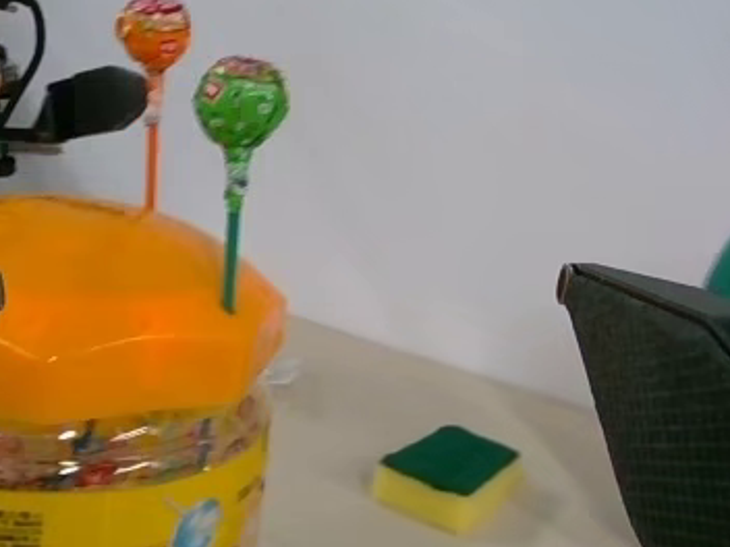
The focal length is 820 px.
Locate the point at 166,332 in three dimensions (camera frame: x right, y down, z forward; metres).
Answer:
(-0.051, 0.015, 0.207)

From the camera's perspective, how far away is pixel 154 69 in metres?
0.272

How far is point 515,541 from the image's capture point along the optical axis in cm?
49.2

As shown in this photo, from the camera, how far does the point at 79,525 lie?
20.6cm

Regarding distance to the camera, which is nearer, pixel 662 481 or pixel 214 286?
pixel 662 481

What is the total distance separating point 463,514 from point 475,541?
1.7 cm

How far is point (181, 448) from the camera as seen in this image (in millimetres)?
220

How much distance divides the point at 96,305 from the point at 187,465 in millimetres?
52

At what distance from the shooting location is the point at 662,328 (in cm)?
8.5

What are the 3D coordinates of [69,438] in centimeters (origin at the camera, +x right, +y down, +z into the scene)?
(-7.5, 4.2, 20.2)

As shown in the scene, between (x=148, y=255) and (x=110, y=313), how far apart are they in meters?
0.033

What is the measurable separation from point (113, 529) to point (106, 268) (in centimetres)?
7.0

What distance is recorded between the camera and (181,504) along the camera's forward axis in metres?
0.222

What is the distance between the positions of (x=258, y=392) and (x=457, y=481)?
0.268 metres

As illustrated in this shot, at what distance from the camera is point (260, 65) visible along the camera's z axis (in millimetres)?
217

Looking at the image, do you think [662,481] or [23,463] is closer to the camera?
[662,481]

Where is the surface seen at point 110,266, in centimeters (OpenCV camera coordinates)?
(-7.0, -0.2, 21.9)

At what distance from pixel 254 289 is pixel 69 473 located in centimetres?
7.6

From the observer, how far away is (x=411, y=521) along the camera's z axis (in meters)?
0.500

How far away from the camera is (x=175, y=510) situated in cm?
22.1
